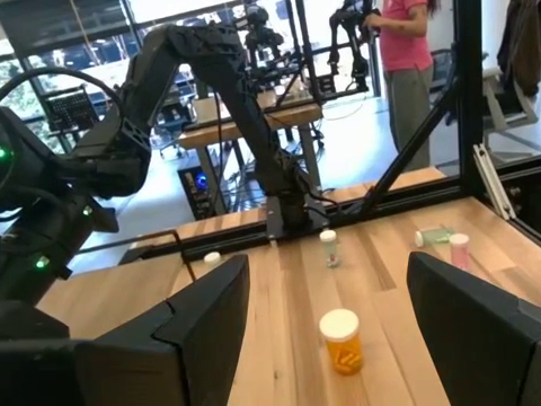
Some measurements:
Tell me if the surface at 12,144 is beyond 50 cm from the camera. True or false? false
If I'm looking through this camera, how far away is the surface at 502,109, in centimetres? 210.3 cm
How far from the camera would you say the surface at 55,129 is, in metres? 3.849 m
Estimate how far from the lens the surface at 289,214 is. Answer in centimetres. 73.3 cm
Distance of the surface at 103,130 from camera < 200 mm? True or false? false
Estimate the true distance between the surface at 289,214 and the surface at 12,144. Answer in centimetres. 49.7 cm
